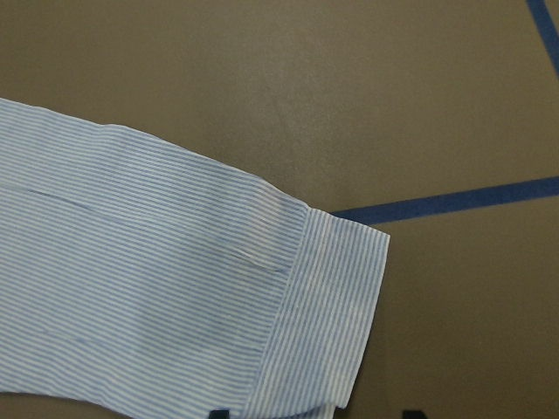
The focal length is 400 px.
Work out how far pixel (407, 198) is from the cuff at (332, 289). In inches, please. 2.4 in
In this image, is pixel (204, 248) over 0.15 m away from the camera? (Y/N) Y
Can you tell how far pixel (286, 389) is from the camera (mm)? 183 mm
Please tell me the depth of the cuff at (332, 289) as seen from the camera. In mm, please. 200 mm
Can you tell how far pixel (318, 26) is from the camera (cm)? 25.0 cm
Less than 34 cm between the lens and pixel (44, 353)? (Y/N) Y
